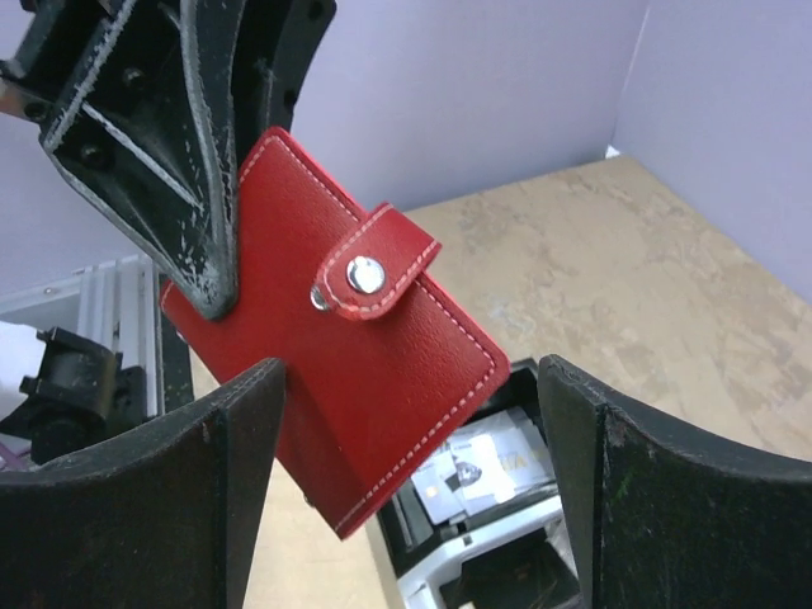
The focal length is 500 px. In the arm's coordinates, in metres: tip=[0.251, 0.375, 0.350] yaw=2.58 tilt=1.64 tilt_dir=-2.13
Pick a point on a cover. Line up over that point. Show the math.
Cover: pixel (355, 381)
Spot straight below the gripper: (410, 364)
Error right in the image ~ -0.015 m
Error up in the image ~ -0.010 m
Image right, in the arm's axes = (cos(yaw), sin(yaw)) = (cos(2.58), sin(2.58)) = (-0.846, 0.533)
Image up, in the arm's axes = (-sin(yaw), cos(yaw)) = (-0.533, -0.846)
Move = error right * image right + error up * image up = -0.015 * (-0.846, 0.533) + (-0.010) * (-0.533, -0.846) = (0.018, 0.000) m
Goal = tip + move = (0.251, 0.375) + (0.018, 0.000) = (0.269, 0.375) m
Distance to move = sqrt(0.018**2 + 0.000**2) = 0.018 m
Lined up already (within 0.02 m)? 0.018 < 0.02, so yes
